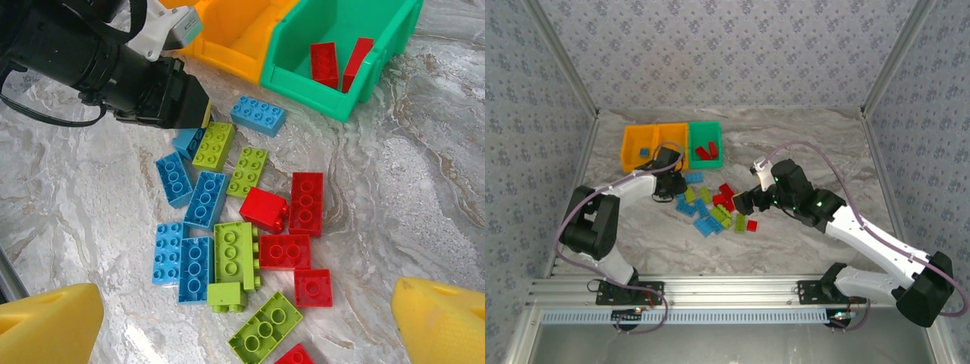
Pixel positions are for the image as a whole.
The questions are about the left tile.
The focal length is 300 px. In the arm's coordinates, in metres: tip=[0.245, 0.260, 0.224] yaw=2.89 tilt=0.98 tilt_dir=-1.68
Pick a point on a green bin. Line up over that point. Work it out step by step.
Green bin: at (303, 85)
Where the gripper would land: (296, 331)
Offset right in the picture ≈ 0.039 m
Offset up in the picture ≈ 0.250 m
Picture right, in the arm's axes = (cos(yaw), sin(yaw)) = (cos(2.89), sin(2.89)) = (-0.969, 0.249)
Picture up, in the arm's axes = (-sin(yaw), cos(yaw)) = (-0.249, -0.969)
Move = offset right × picture right + offset up × picture up = 0.039 × (-0.969, 0.249) + 0.250 × (-0.249, -0.969) = (-0.100, -0.233) m
New position = tip + move = (0.245, 0.260) + (-0.100, -0.233) = (0.145, 0.027) m
Distance to move = √((-0.100)² + (-0.233)²) = 0.254 m
Lined up before moving (within 0.02 m)? 0.254 ≥ 0.02, so no
